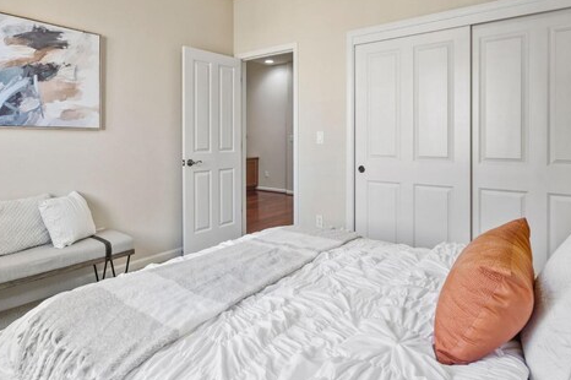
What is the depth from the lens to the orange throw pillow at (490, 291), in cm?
92.4
